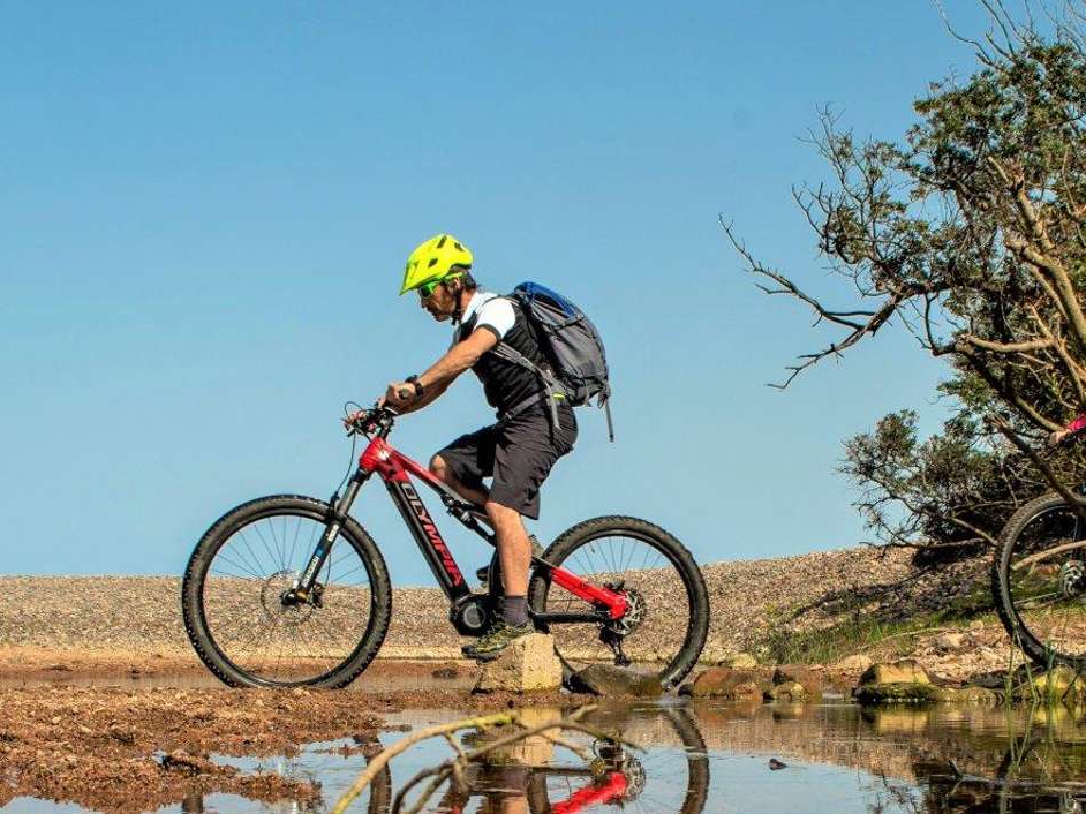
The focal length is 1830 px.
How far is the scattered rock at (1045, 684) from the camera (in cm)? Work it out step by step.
Endpoints: (1012, 689), (1085, 688)
Real span ≈ 41.2 cm
Apparent span = √((1085 − 1012)² + (689 − 688)²) = 73 px
Depth = focal length × real span / apparent span = 1830 × 41.2 / 73 = 1032.8 cm
